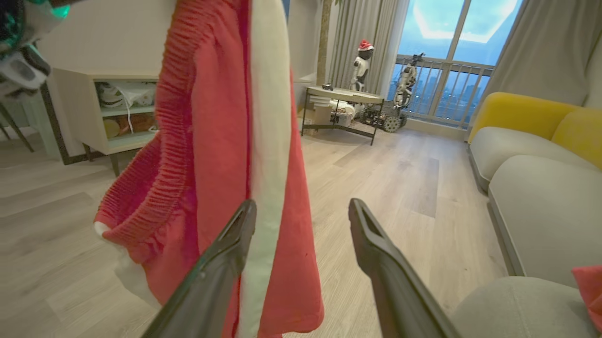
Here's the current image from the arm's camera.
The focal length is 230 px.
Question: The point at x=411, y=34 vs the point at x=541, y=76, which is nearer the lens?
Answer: the point at x=541, y=76

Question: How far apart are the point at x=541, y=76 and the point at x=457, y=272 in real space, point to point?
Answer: ~3.04m

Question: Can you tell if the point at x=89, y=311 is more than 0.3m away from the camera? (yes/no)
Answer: yes

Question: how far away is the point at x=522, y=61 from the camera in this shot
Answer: ~2.66m

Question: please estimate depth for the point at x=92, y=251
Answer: ~0.78m

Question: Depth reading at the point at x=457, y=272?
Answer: ~0.89m

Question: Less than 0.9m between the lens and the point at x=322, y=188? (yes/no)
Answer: no

